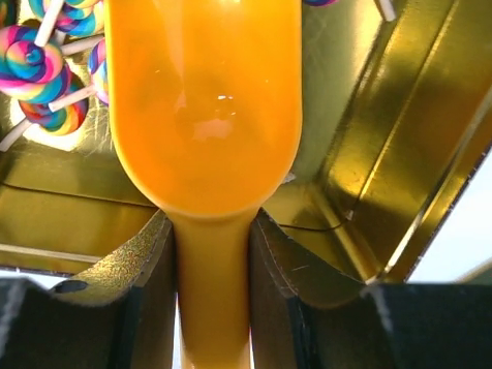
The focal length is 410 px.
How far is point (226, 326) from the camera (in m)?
0.119
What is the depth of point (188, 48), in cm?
12.9
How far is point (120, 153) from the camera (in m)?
0.124
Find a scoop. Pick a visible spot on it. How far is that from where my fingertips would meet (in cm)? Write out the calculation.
Where the fingertips would meet: pixel (212, 209), depth ≈ 14.9 cm
Scoop: pixel (205, 58), depth ≈ 12.9 cm
Forward = object depth - fingertip depth = 12.9 - 14.9 = -2.0 cm
Right of the fingertips ≈ -0.2 cm
Down from the fingertips ≈ -5.1 cm
Distance = sqrt(forward^2 + right^2 + down^2) = sqrt((-2.0)^2 + (-0.2)^2 + (-5.1)^2) = 5.5 cm
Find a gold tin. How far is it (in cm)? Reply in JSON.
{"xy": [409, 98], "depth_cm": 16.6}
